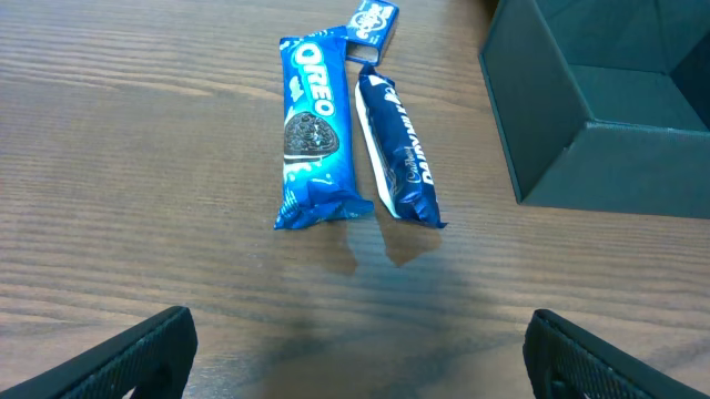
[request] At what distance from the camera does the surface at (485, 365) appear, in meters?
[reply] About 0.19 m
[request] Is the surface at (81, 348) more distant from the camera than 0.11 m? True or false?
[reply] True
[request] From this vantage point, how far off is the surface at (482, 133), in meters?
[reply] About 0.29 m
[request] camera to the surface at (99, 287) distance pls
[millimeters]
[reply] About 197 mm
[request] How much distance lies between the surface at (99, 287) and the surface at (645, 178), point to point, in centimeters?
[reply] About 33 cm
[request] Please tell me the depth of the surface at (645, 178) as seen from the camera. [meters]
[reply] About 0.22 m
